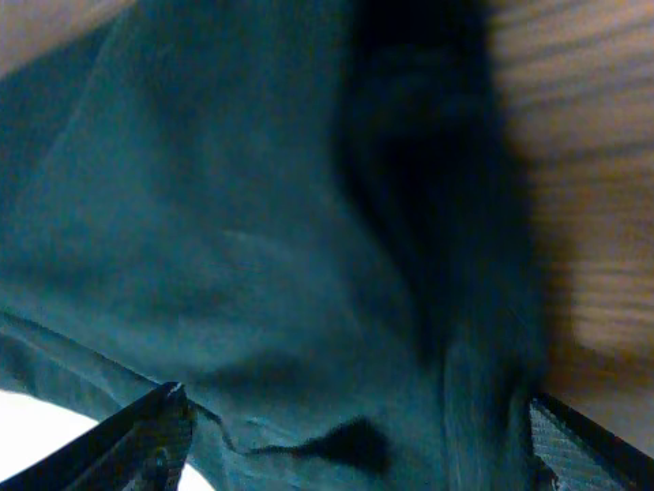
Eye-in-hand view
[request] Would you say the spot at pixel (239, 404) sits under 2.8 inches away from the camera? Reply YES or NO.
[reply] NO
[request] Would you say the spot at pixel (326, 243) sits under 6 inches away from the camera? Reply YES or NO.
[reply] YES
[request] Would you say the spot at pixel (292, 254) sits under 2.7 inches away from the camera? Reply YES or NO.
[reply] NO
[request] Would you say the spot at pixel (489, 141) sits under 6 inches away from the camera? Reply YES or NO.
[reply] YES
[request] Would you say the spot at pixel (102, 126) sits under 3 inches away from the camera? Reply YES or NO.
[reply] NO
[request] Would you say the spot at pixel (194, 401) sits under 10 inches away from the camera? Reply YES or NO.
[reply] YES
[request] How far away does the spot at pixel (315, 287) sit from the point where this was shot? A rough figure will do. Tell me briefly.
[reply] I'd say 5 inches.
